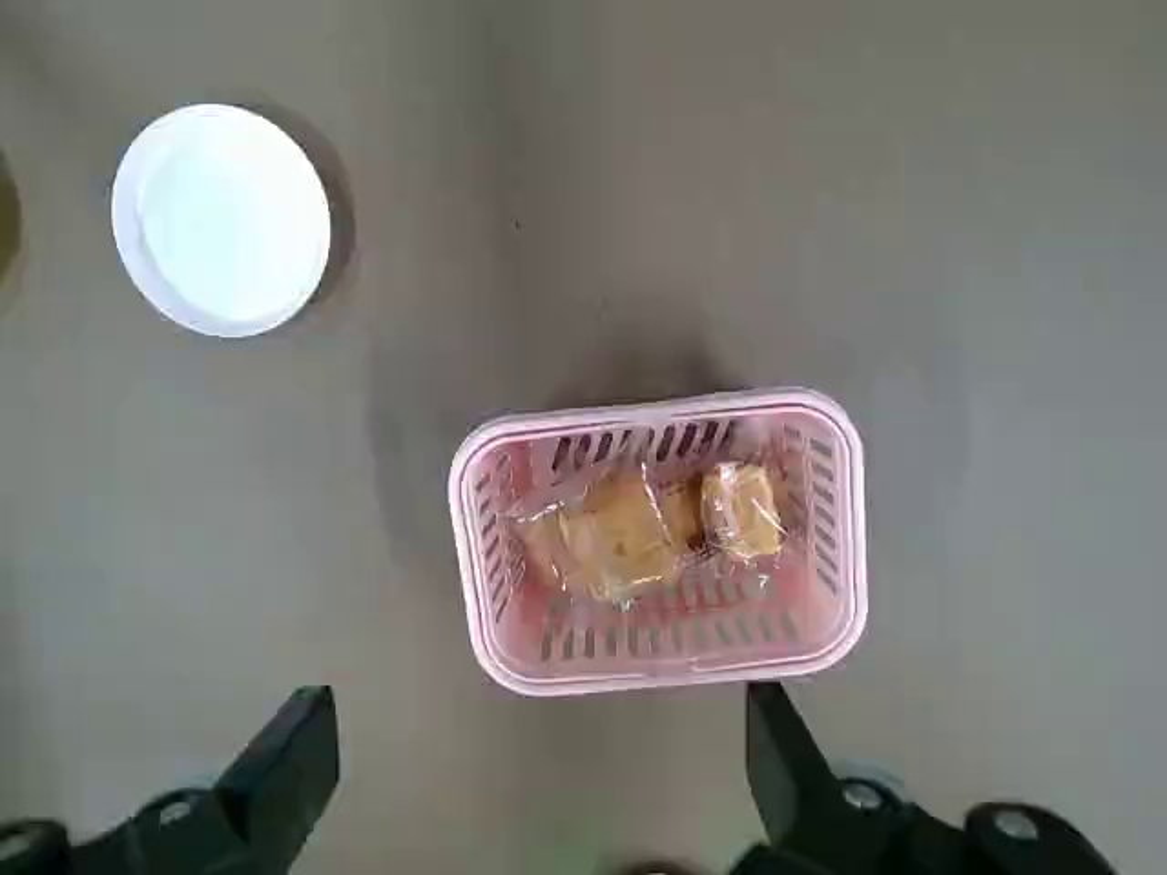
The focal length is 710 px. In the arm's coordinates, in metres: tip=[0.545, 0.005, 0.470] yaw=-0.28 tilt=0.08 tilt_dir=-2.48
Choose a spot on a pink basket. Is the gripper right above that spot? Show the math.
Pink basket: at (722, 629)
Where the gripper would land: (603, 406)
Offset right in the picture ≈ 0.087 m
Offset up in the picture ≈ -0.142 m
Picture right, in the arm's axes = (cos(yaw), sin(yaw)) = (cos(-0.28), sin(-0.28)) = (0.961, -0.276)
Picture up, in the arm's axes = (-sin(yaw), cos(yaw)) = (0.276, 0.961)
Move = offset right * picture right + offset up * picture up = 0.087 * (0.961, -0.276) + (-0.142) * (0.276, 0.961) = (0.044, -0.160) m
Goal = tip + move = (0.545, 0.005) + (0.044, -0.160) = (0.589, -0.155) m
Distance to move = sqrt(0.044^2 + (-0.160)^2) = 0.166 m
Lined up (within 0.02 m)? 0.166 >= 0.02, so no
